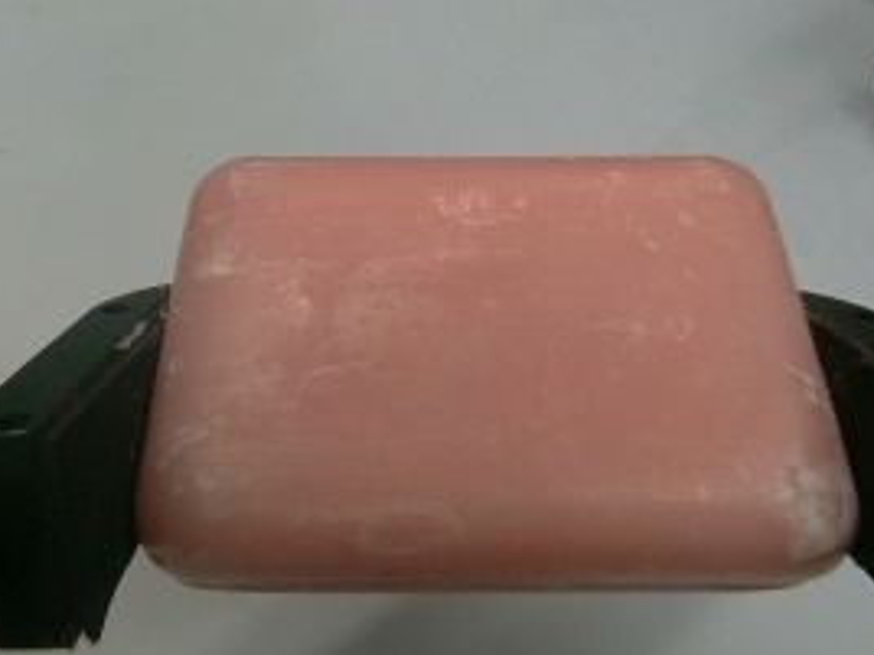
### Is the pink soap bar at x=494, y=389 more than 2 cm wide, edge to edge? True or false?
true

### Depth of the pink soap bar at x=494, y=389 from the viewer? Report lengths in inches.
approx. 2.9 in

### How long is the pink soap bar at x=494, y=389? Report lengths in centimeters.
approx. 7.0 cm

